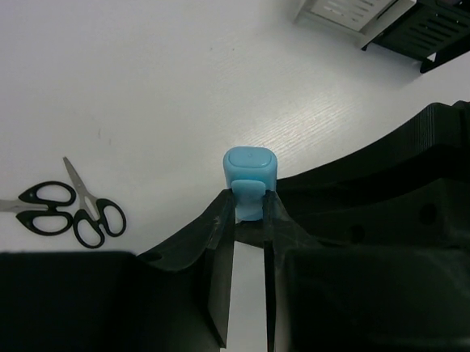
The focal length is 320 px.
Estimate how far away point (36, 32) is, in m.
0.387
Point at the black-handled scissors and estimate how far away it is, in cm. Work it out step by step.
Pixel: (29, 206)
Opposite edges: (38, 184), (38, 233)
Span in pixels = 233 - 184 = 49 px
True span ~ 5.7 cm
Distance from the camera = focal length * true span / span in pixels = 320 * 5.7 / 49 = 37.2 cm
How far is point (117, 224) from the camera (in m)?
0.387
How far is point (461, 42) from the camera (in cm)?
39.9
